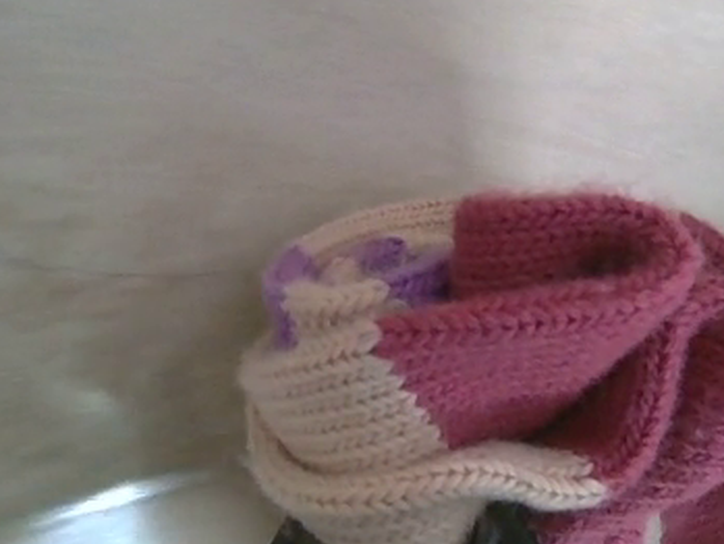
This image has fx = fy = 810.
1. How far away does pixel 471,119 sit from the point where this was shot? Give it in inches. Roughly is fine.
5 in.
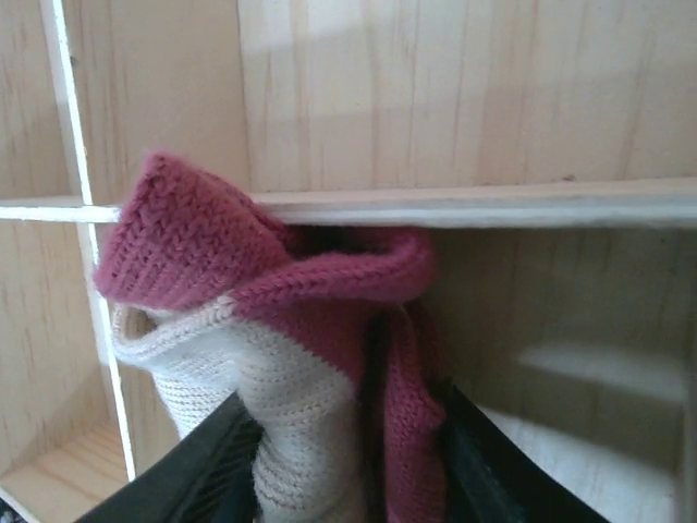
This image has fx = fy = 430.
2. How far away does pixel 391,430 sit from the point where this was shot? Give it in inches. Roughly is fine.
3 in.
